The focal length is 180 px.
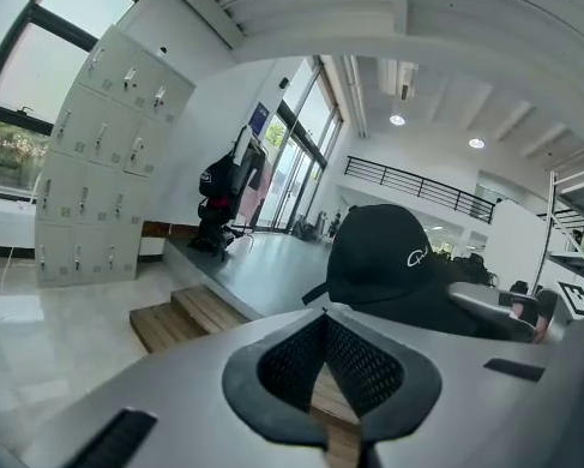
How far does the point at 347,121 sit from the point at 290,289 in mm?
6171

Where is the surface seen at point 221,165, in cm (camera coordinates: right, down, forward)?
(-75.4, -70.7, 180.3)

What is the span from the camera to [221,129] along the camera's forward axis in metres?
2.172

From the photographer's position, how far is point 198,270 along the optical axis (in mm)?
1702

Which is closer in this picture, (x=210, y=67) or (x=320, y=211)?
(x=210, y=67)

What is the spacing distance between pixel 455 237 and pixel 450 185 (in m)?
2.192

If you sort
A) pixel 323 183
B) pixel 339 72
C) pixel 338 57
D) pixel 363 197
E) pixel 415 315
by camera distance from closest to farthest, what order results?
pixel 415 315 → pixel 338 57 → pixel 339 72 → pixel 323 183 → pixel 363 197

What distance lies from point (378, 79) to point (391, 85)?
17.39 inches

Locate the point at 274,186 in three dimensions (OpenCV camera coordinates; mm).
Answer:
(-440, -1114, 4229)

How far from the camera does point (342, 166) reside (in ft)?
21.732

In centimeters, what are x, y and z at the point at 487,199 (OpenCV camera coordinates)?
(737.1, -121.0, 447.8)

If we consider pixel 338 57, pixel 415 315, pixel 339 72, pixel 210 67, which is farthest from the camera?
pixel 339 72

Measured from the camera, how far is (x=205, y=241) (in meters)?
2.094

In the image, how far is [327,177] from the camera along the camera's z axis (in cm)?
591.5

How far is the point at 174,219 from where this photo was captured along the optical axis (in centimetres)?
217.2

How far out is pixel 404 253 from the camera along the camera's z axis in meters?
0.199

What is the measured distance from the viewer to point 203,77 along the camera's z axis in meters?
1.621

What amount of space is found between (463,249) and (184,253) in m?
7.848

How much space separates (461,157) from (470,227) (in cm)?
273.6

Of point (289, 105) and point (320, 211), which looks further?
point (320, 211)

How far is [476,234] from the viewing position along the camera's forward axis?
15.206 ft

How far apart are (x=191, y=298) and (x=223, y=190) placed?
1084 mm
